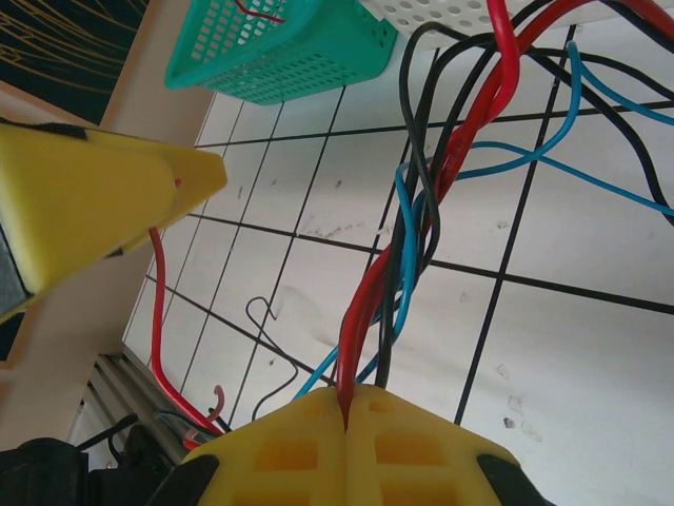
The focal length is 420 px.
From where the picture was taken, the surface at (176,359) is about 0.465 metres away.
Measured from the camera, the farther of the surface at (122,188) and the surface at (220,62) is the surface at (220,62).
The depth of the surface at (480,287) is 0.242 metres.
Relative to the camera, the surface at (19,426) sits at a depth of 0.580 metres.
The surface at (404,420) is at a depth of 0.074 metres.
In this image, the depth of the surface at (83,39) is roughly 0.571 metres.
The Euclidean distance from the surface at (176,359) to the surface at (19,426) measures 0.315 metres.
